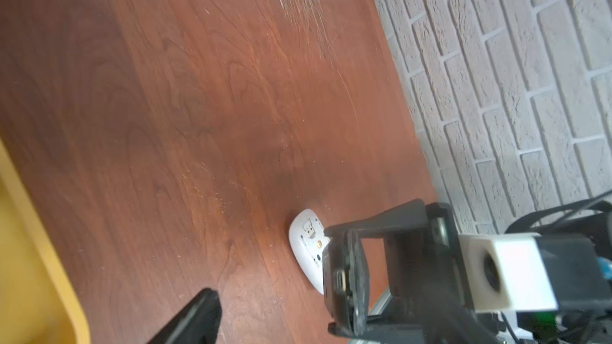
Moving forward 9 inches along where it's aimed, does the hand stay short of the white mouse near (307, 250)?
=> No
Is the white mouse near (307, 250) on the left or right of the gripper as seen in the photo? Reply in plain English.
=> Looks like left.
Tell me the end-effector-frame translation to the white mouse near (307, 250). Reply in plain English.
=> Move the gripper 0.8 inches left, 6.4 inches down and 6.7 inches forward.
